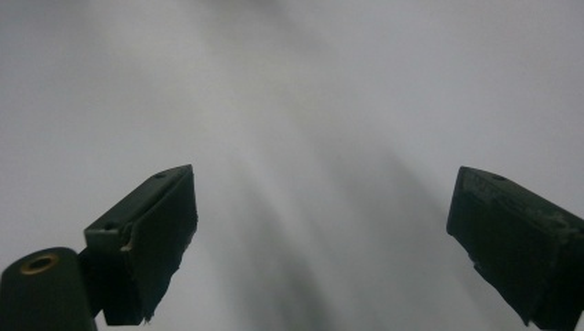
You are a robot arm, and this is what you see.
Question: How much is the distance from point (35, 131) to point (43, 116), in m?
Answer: 0.012 metres

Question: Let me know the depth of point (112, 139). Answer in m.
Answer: 0.185 metres

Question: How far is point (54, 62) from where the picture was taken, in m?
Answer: 0.214 metres

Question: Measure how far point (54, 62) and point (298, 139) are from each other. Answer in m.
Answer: 0.187 metres

